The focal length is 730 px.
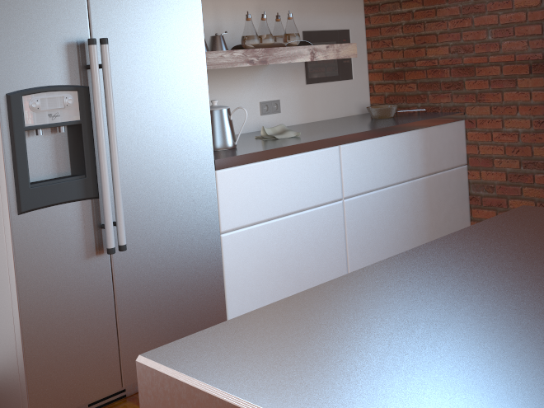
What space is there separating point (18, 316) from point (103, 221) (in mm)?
441

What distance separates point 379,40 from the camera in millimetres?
4751

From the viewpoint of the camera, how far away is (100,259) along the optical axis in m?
2.73

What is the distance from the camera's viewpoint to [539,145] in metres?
4.13

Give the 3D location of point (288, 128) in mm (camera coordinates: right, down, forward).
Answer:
(99, -445, 4237)

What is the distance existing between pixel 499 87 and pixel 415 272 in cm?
329

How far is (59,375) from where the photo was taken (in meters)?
2.66

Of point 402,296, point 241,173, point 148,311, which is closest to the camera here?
point 402,296

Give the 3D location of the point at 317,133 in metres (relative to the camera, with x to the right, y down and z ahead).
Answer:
(0.24, -0.38, 3.84)

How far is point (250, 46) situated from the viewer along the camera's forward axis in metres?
3.55

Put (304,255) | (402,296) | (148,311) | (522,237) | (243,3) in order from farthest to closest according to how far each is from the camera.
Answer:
(243,3) → (304,255) → (148,311) → (522,237) → (402,296)

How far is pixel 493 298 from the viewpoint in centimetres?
107

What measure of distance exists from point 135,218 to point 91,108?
464 mm

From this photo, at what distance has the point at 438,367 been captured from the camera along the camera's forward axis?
34.0 inches

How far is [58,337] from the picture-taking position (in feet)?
8.68

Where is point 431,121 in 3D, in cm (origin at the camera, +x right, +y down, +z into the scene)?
(92, -48, 417)

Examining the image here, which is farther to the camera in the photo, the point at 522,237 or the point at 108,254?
the point at 108,254

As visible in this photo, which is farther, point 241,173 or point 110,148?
point 241,173

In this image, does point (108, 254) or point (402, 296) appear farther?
point (108, 254)

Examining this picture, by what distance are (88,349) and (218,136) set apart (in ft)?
3.73

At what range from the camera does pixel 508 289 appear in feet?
3.62

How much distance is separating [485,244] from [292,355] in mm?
574

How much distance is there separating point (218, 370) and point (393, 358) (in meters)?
0.21
